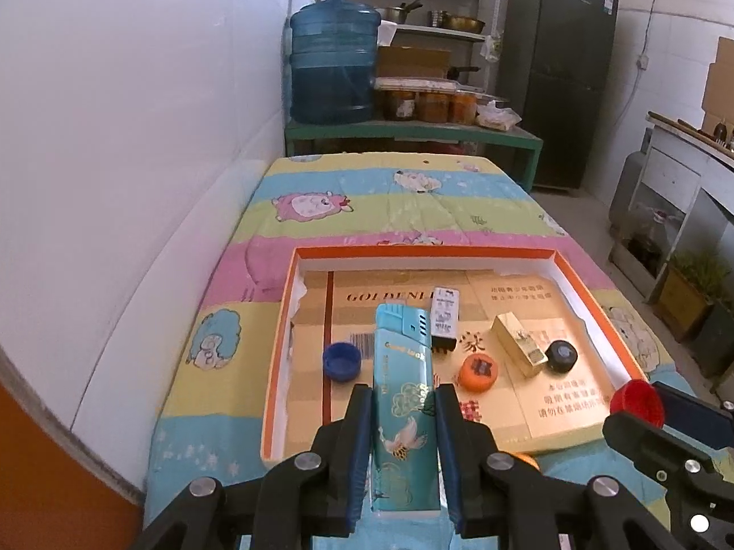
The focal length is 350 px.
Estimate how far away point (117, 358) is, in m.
0.179
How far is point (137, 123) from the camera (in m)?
0.186
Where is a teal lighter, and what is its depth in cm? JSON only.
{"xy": [404, 454], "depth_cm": 10.5}
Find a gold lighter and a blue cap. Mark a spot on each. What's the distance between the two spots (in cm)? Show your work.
Gold lighter: pixel (521, 347), depth ≈ 28.0 cm
Blue cap: pixel (341, 359), depth ≈ 26.3 cm
Gap in the image plane ≈ 14.6 cm
Depth gap = 28.0 - 26.3 = 1.7 cm
Straight-line distance = √(gap in the image plane² + depth gap²) = √(14.6² + 1.7²) = 14.7 cm
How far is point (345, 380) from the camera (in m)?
0.261
